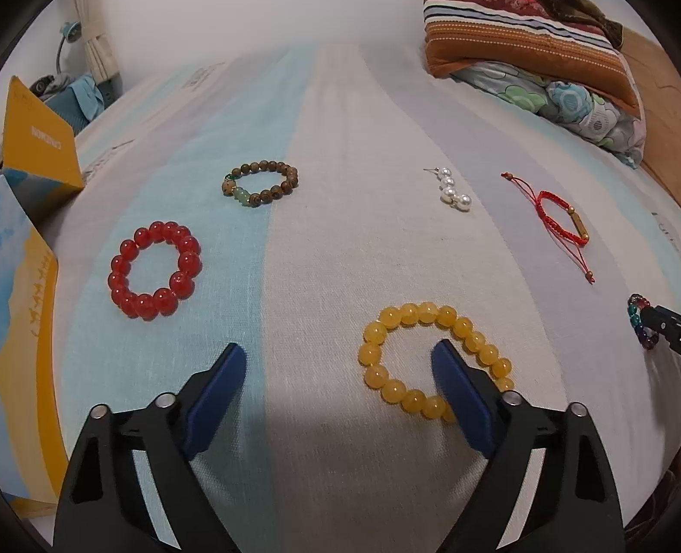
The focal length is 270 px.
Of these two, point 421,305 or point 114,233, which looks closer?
point 421,305

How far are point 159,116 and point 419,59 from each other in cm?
78.8

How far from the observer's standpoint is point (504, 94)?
1.626ft

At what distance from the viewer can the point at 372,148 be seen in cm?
22.4

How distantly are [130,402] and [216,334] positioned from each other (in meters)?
0.063

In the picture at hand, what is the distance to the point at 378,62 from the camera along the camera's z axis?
584 mm

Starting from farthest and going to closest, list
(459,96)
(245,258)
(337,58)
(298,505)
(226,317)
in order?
(337,58)
(459,96)
(245,258)
(226,317)
(298,505)

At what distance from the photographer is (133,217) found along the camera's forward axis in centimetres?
17.3

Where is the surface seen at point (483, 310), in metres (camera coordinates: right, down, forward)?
(0.075, 0.017, 0.123)

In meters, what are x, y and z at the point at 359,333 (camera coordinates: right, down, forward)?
(0.009, 0.026, 0.118)

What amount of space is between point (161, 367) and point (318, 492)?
0.094 meters

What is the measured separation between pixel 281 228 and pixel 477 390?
133mm

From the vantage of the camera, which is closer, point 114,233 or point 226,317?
point 226,317

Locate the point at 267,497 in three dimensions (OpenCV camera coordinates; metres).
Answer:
(-0.029, 0.087, 0.075)

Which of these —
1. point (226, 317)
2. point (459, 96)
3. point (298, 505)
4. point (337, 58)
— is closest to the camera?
point (298, 505)

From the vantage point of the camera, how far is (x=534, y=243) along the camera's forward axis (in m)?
0.152

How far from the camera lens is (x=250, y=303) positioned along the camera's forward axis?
12.7 cm

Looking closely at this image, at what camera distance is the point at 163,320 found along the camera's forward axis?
0.120 metres

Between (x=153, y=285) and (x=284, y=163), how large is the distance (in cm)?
13.2

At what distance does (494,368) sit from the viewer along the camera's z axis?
0.338 ft

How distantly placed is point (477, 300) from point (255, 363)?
0.114 m

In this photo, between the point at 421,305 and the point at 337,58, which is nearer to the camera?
the point at 421,305

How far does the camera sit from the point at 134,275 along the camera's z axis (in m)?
0.136
